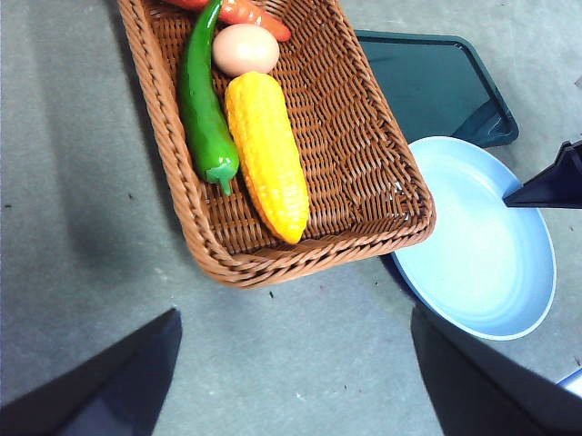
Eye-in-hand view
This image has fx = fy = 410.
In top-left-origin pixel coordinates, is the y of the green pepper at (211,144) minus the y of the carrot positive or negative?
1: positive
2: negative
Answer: 1: positive
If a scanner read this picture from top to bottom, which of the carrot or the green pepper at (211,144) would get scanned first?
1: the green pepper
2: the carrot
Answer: 2: the carrot
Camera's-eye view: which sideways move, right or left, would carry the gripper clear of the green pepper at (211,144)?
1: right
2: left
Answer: 1: right
